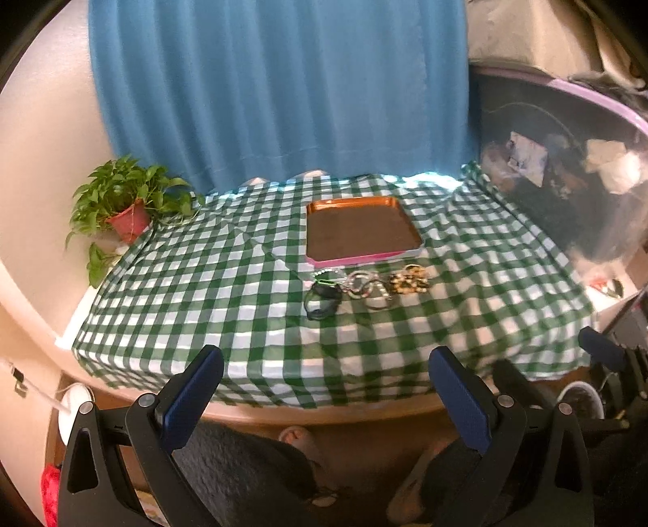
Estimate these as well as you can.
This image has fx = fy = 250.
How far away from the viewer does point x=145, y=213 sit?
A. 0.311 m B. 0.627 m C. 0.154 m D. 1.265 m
B.
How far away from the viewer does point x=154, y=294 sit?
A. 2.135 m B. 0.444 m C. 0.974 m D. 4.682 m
B.
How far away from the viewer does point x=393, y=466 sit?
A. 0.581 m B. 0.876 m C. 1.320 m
A.
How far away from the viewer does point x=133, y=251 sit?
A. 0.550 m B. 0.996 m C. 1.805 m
A.
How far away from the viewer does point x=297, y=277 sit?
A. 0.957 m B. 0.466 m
B.
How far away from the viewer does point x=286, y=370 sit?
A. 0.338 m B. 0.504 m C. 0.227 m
A.
